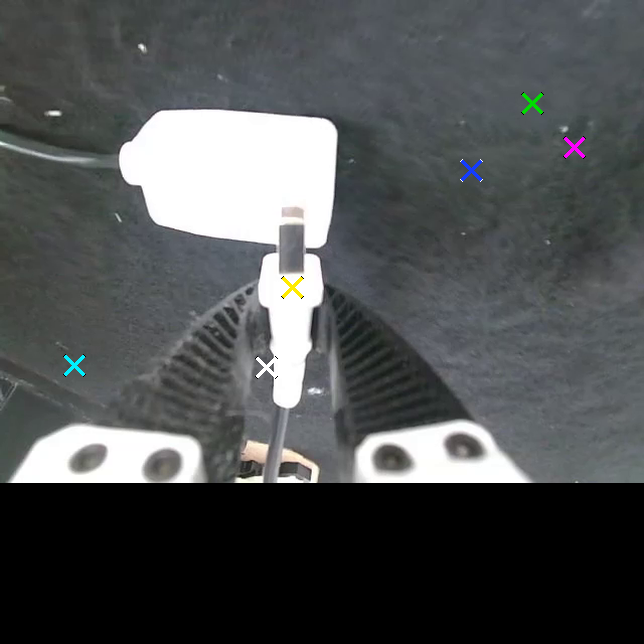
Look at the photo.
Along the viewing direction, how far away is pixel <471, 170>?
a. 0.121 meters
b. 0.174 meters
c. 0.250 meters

a. 0.121 meters

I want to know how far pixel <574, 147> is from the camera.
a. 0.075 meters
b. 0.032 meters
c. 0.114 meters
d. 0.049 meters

c. 0.114 meters

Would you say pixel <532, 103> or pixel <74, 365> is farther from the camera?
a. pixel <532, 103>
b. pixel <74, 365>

b. pixel <74, 365>

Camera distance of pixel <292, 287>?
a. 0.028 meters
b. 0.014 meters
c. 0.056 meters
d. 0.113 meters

d. 0.113 meters

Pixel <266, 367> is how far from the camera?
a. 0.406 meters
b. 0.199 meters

b. 0.199 meters

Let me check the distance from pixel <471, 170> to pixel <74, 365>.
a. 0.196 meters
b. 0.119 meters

a. 0.196 meters

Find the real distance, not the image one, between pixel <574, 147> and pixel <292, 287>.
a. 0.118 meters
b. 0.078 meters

b. 0.078 meters

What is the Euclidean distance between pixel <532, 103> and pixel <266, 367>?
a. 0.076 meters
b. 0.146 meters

b. 0.146 meters

